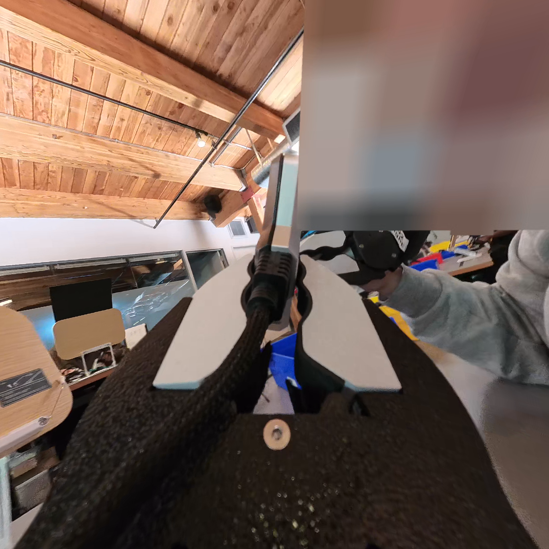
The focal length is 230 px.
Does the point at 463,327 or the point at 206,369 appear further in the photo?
the point at 463,327

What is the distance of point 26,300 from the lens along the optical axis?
9.737 feet

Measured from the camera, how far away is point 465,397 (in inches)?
12.63

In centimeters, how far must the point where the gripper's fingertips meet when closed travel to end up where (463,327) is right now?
33.5

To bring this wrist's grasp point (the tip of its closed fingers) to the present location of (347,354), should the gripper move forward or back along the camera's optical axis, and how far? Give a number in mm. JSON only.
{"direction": "back", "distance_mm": 72}

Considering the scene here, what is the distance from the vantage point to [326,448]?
0.155 feet

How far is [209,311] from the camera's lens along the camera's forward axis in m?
0.087

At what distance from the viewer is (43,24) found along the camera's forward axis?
1491mm

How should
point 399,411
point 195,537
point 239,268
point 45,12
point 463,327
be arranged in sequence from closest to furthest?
1. point 195,537
2. point 399,411
3. point 239,268
4. point 463,327
5. point 45,12

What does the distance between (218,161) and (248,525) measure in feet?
14.784

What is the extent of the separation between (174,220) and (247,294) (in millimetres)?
5057

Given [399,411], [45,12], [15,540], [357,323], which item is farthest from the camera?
[45,12]

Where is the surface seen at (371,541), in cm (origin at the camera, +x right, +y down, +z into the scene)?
(1.6, 4.3, 3.7)

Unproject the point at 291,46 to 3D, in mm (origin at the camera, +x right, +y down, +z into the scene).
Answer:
(143, -1910, 1931)

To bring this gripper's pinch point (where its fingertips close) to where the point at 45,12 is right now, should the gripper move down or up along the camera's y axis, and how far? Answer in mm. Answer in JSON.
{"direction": "up", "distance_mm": 1718}

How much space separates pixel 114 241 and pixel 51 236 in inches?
28.62

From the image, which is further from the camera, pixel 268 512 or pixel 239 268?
pixel 239 268

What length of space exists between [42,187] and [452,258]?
5.178m

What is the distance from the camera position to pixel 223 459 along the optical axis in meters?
0.046

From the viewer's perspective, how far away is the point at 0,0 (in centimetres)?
136.0

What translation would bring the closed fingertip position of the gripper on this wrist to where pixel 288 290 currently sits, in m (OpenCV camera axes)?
(0.006, 0.016, -0.044)

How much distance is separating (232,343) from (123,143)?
12.595 feet

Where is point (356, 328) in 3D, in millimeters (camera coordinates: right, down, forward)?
(29, 19, 81)

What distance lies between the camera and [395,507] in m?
0.040

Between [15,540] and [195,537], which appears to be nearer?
[195,537]

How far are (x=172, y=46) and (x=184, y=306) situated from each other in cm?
311.1

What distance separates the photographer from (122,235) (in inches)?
151.24
